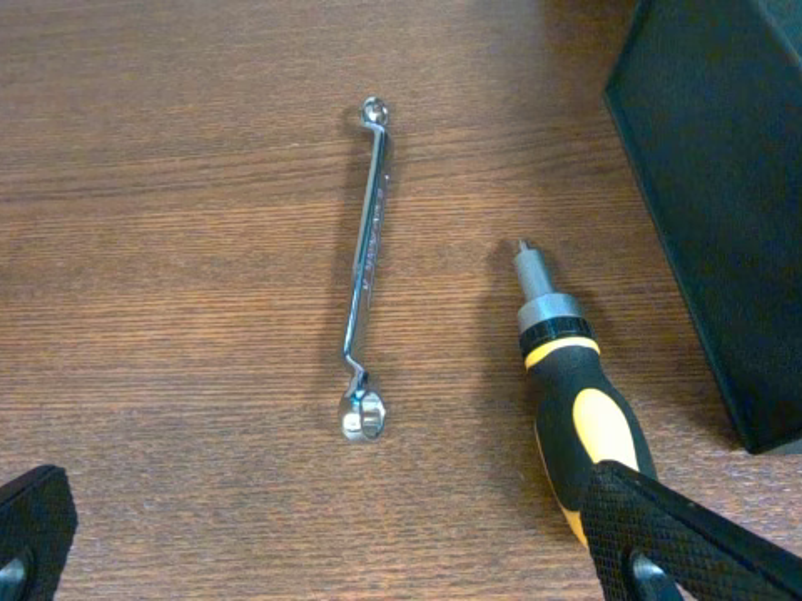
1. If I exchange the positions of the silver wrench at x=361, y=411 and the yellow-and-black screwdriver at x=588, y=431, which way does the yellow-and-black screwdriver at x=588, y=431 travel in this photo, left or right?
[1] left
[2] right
[1] left
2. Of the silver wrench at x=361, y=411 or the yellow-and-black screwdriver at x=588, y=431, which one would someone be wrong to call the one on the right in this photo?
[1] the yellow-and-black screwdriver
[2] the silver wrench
[2] the silver wrench
